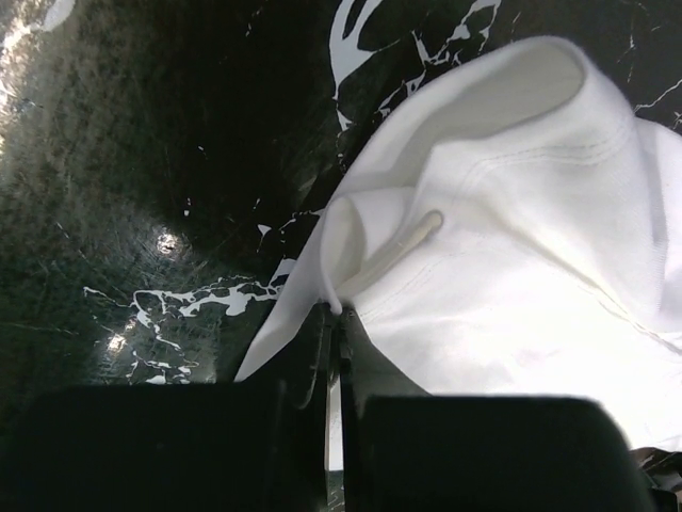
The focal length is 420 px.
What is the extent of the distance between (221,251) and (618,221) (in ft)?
0.435

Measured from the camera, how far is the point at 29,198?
9.7 centimetres

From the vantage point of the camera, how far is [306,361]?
86 millimetres

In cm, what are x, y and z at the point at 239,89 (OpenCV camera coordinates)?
(-2.4, -4.0, 9.6)

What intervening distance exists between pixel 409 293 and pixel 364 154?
5.1cm

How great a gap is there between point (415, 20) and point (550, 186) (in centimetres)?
6.7

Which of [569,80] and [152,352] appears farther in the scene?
[152,352]

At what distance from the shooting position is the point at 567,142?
0.121 m

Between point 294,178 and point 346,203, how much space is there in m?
0.017

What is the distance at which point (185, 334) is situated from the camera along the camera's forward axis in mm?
141

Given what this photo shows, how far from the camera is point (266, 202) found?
4.62 inches

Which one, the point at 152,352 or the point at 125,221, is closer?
the point at 125,221

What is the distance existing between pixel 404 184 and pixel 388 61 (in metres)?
0.035

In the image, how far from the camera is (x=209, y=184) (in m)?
0.109

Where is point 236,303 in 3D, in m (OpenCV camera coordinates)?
(-0.036, 0.015, 0.139)

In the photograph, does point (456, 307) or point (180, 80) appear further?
point (456, 307)

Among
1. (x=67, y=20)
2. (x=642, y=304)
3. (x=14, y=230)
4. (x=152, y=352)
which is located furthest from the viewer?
(x=642, y=304)

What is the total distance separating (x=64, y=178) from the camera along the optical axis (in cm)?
9.7

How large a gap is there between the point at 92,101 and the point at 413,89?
0.250 ft

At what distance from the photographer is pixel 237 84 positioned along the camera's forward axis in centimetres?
9.5

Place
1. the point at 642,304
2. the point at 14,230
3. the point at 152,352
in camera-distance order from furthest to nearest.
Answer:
the point at 642,304 → the point at 152,352 → the point at 14,230

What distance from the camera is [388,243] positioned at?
12.8 cm

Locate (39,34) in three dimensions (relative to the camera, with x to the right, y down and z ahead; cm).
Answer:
(-5.8, -4.3, 7.9)
